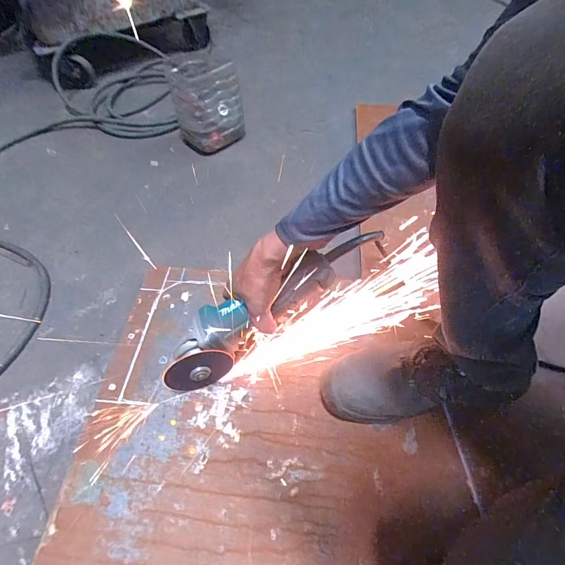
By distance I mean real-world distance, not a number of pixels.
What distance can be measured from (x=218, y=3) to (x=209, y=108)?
99.8 centimetres

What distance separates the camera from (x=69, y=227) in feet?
2.83

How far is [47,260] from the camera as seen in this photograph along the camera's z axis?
797mm

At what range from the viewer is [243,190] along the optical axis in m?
0.89

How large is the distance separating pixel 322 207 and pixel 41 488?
54.4 centimetres

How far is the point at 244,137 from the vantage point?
3.307 feet

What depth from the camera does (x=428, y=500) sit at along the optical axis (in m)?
0.48

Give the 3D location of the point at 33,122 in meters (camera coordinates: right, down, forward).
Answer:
(-0.782, -0.500, 1.140)

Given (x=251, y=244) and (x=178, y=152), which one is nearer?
(x=251, y=244)

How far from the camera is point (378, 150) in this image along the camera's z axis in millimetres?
383

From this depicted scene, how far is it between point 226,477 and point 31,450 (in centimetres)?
29.9

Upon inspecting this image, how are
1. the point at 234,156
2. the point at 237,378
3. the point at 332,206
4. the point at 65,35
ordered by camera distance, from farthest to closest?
the point at 65,35, the point at 234,156, the point at 237,378, the point at 332,206

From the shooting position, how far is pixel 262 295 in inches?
19.09

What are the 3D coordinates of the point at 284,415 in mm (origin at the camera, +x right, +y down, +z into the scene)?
(3, 201, 550)

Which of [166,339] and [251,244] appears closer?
[166,339]

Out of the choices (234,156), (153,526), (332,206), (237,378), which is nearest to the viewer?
(332,206)

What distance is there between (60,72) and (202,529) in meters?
1.37

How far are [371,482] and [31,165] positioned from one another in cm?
115.4

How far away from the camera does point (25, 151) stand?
106.6 cm

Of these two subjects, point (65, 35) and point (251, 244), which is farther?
point (65, 35)

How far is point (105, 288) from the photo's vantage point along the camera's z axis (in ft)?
2.41

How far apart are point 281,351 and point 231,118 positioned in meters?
0.68

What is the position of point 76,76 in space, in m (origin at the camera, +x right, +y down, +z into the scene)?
(-0.682, -0.680, 1.203)
